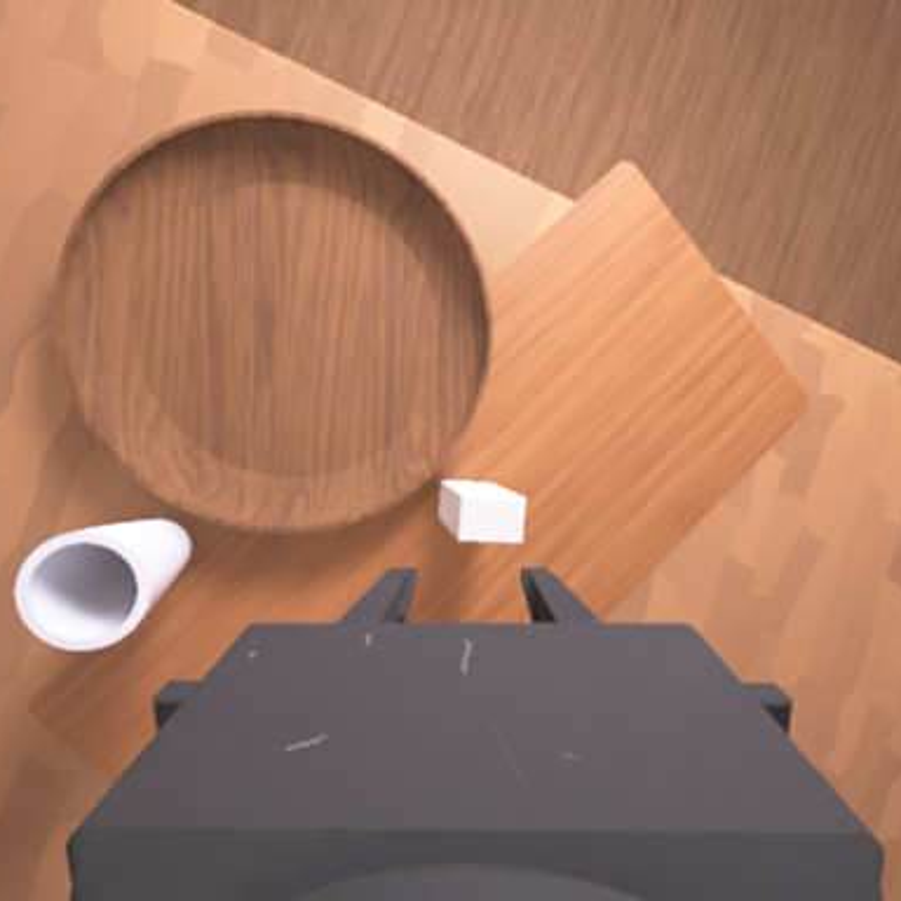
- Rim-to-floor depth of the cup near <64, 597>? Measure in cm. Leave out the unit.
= 7.4
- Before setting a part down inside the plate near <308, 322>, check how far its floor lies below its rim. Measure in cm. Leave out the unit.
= 1.8
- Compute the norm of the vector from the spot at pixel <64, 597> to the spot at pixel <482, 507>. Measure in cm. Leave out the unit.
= 19.7
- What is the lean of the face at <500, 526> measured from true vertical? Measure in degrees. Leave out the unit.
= 90
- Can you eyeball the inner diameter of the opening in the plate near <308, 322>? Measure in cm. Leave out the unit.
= 22.7
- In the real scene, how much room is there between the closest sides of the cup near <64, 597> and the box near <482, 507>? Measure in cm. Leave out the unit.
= 13.8
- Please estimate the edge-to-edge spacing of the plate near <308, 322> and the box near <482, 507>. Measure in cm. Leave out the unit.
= 0.9
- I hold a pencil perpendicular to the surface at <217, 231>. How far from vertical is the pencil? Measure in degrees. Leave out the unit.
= 0
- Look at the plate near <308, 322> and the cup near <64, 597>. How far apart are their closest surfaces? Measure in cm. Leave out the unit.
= 1.2
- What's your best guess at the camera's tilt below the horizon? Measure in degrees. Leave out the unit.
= 80
